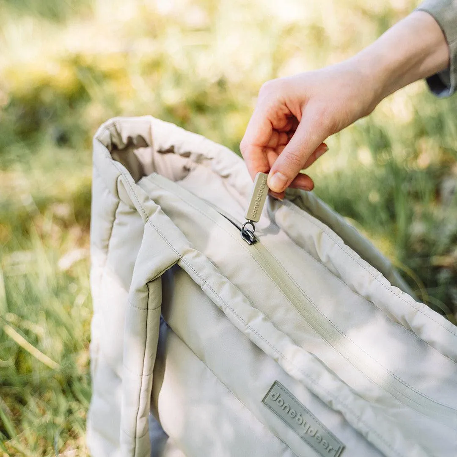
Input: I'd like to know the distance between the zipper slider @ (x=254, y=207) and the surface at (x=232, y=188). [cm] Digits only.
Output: 7.7
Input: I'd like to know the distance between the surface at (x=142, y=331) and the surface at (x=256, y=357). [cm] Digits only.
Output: 9.5
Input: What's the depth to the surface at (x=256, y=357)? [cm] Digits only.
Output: 54.5
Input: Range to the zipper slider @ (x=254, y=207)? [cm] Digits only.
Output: 60.7
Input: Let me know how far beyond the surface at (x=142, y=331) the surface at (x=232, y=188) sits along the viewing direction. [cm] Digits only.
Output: 10.3
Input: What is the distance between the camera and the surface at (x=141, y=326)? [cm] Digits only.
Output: 57.5
